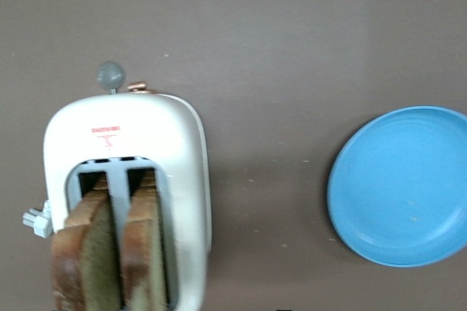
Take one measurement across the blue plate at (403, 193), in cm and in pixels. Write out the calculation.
Physical size: about 19.5 cm
Edge pixels: (404, 109), (404, 266)
Apparent size = 266 - 109 = 157 px
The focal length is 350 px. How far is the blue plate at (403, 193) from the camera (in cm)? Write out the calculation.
Depth = focal length * physical size / apparent size = 350 * 19.5 / 157 = 43.5 cm
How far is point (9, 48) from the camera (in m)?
0.423
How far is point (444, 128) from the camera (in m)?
0.406
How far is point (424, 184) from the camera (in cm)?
42.7
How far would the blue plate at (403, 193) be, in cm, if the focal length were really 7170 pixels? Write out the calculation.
Depth = focal length * physical size / apparent size = 7170 * 19.5 / 157 = 890.5 cm
